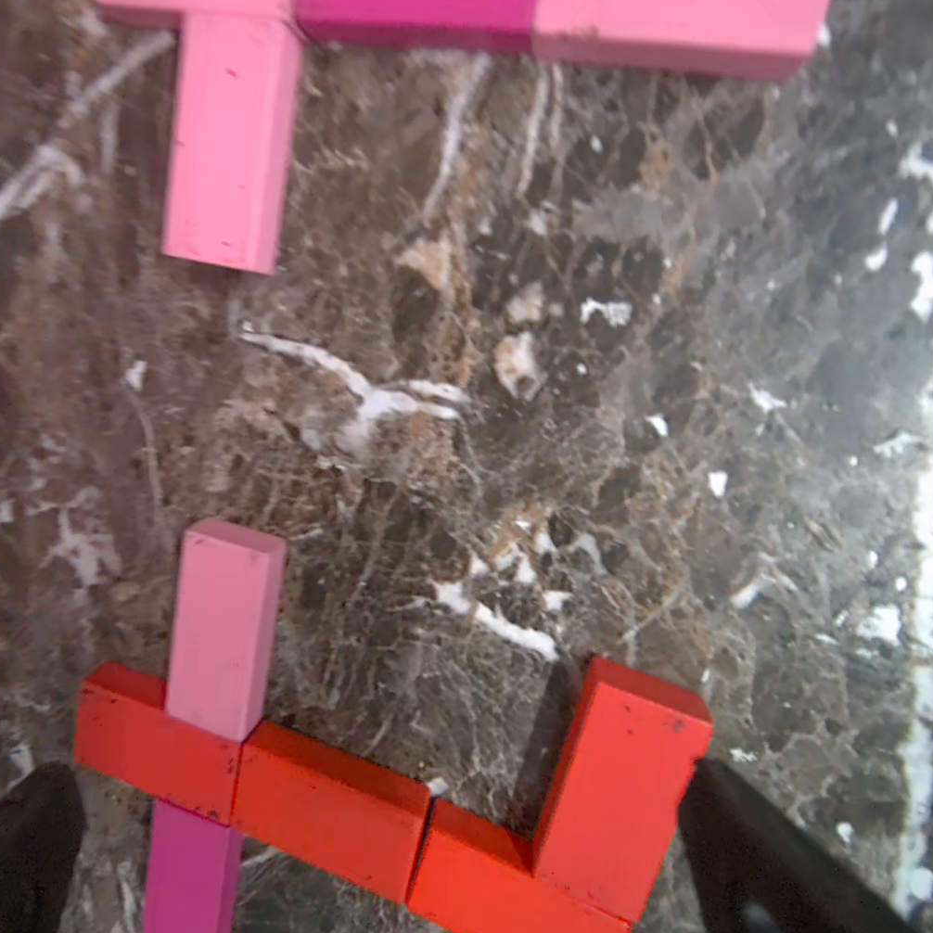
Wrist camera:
<question>Identify whether the magenta block @ (188,896) is left or right of the gripper in the image.</question>
<answer>Left</answer>
<question>Does aligning the hand with the light pink block @ (225,636) involve moving right?</question>
<answer>No</answer>
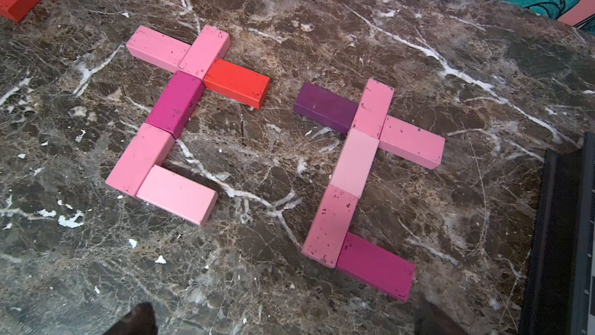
<question>Identify whether the blocks @ (177,195) is left or right of the gripper in the image.</question>
<answer>Left</answer>
